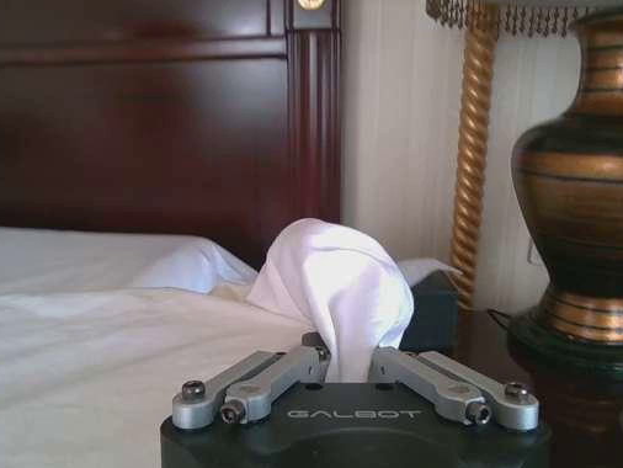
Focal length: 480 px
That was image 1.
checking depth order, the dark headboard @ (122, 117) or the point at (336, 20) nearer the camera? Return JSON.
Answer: {"estimate": "point at (336, 20)"}
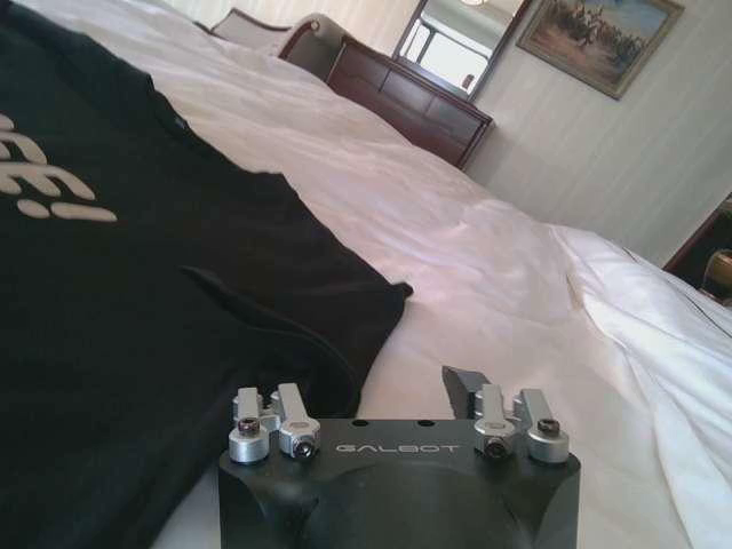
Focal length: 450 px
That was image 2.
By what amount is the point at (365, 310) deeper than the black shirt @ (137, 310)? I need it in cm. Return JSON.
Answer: {"estimate_cm": 9.0}
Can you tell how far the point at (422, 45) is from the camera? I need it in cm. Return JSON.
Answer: {"estimate_cm": 313.2}
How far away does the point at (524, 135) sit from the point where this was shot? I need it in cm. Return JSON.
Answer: {"estimate_cm": 309.7}
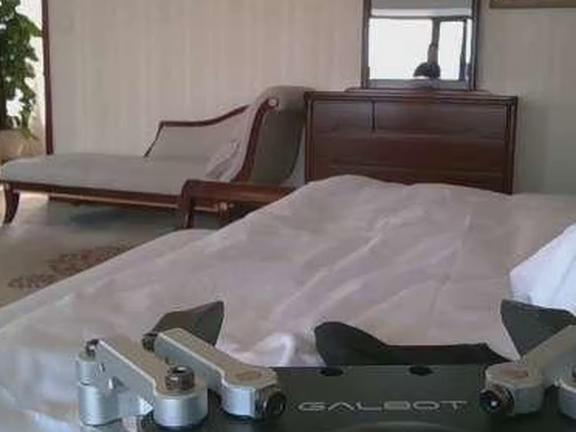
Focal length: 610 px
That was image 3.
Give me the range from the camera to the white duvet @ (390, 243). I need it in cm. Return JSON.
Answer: {"estimate_cm": 110.9}
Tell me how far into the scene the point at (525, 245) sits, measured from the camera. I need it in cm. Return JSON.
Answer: {"estimate_cm": 111.9}
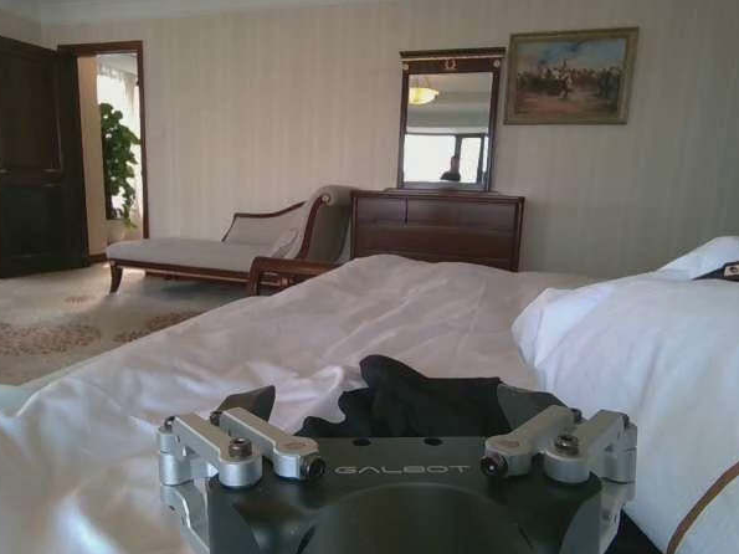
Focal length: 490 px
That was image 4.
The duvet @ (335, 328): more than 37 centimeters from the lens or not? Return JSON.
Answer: {"estimate": true}
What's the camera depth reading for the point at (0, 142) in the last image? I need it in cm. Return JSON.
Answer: {"estimate_cm": 376.2}
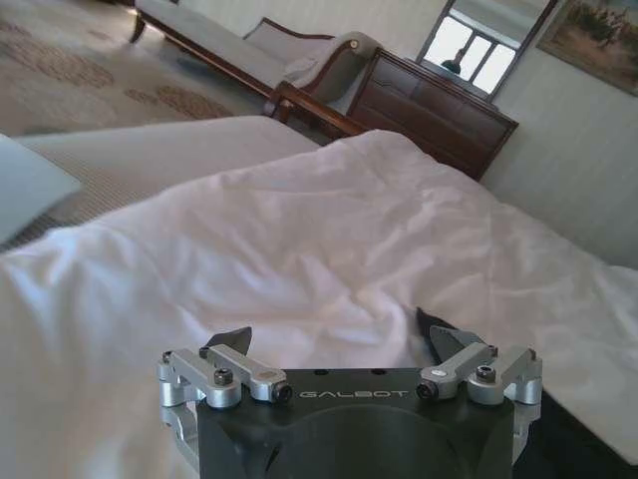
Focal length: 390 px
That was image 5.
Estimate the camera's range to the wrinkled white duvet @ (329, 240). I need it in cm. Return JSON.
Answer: {"estimate_cm": 59.9}
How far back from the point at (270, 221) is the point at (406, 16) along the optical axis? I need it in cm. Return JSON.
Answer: {"estimate_cm": 247.6}
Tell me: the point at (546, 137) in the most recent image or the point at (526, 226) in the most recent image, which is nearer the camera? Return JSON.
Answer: {"estimate": "point at (526, 226) in the most recent image"}
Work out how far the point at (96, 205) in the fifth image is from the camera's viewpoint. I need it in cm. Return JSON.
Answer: {"estimate_cm": 68.9}
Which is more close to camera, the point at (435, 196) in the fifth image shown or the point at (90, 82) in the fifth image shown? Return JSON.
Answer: {"estimate": "point at (435, 196) in the fifth image shown"}
